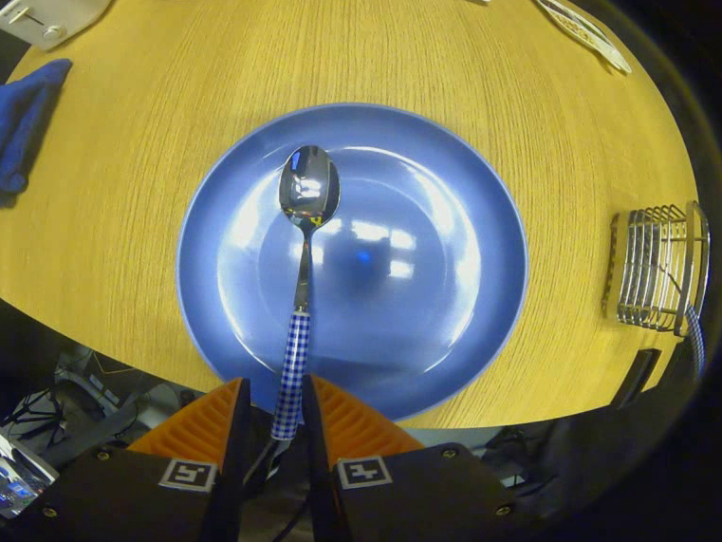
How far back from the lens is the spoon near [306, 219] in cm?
17.5

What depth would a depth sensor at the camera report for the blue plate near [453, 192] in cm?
18.3

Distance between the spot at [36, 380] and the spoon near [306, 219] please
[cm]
140.6

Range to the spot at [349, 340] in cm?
18.6

